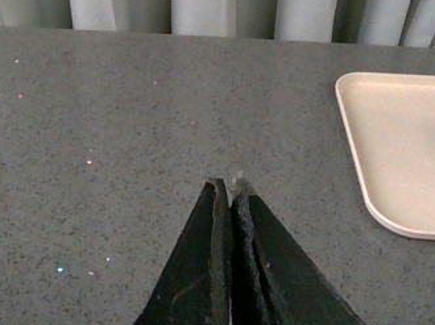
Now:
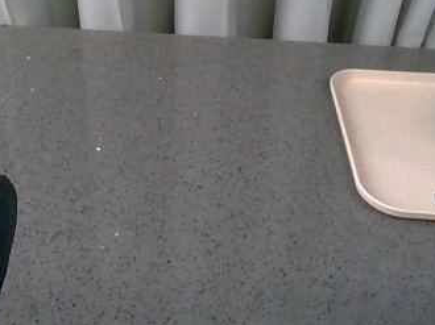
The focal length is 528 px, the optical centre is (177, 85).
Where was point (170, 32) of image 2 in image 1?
[167, 31]
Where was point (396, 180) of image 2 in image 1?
[407, 196]
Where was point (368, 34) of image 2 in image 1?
[375, 31]
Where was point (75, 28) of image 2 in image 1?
[67, 28]
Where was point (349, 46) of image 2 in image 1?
[355, 46]
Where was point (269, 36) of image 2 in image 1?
[271, 34]
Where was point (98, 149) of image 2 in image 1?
[89, 162]
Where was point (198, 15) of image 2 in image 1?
[196, 13]
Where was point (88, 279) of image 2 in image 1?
[77, 311]
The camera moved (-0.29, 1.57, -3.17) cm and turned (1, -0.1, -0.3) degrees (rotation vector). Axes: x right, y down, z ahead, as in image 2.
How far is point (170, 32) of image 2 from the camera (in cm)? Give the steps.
Match in image 1: (167, 31)
Lens distortion: small
Corrected for the turn = (167, 31) rotated by (-1, 0.1, 0.3) degrees = (168, 40)
Disparity in y = 40 - 32 = 8 px, too small to triangulate
Depth ≈ 73.8 cm
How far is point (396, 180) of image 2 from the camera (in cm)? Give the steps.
Match in image 1: (407, 196)
Lens distortion: small
Corrected for the turn = (407, 196) rotated by (-1, 0.1, 0.3) degrees = (408, 207)
Disparity in y = 207 - 180 = 27 px
Pixels from centre = 207 - 85 = 122 px
Depth = (focal length × move down - pixels from centre × move ahead) / disparity = (528 × 1.57 - 122 × (-3.17)) / 27 = (828.96 - (-386.74)) / 27 = 1215.7 / 27 = 45.0 cm
